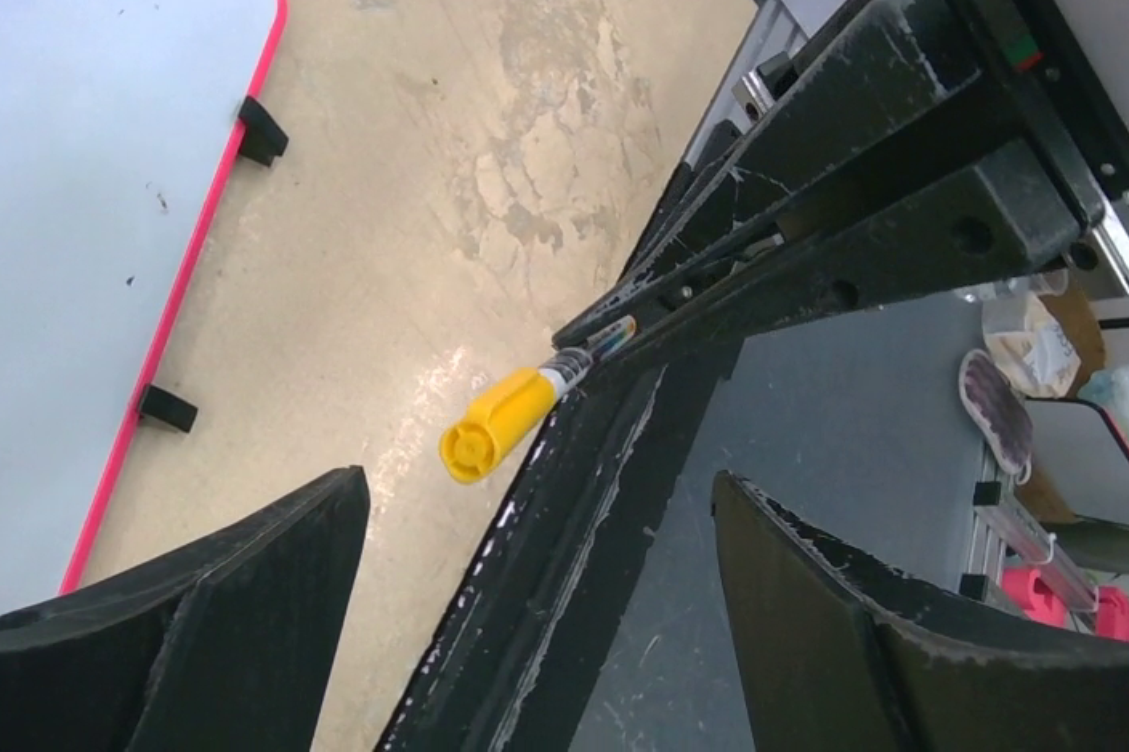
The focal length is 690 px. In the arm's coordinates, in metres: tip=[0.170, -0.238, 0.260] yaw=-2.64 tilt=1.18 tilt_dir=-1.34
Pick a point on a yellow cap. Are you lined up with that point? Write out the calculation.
Yellow cap: at (513, 406)
Where the gripper would land, going straight down: (277, 523)
Error right in the picture ≈ -0.009 m, ignoring height (the point only appears right of the landing spot because of the viewpoint)
Error up in the picture ≈ 0.015 m
Picture right, in the arm's axes = (cos(yaw), sin(yaw)) = (cos(-2.64), sin(-2.64)) = (-0.877, -0.481)
Picture up, in the arm's axes = (-sin(yaw), cos(yaw)) = (0.481, -0.877)
Move = error right × picture right + error up × picture up = -0.009 × (-0.877, -0.481) + 0.015 × (0.481, -0.877) = (0.015, -0.009) m
New position = tip + move = (0.170, -0.238) + (0.015, -0.009) = (0.185, -0.247) m
Distance to move = √(0.015² + (-0.009)²) = 0.017 m
Lined up (within 0.02 m)? 0.017 < 0.02, so yes
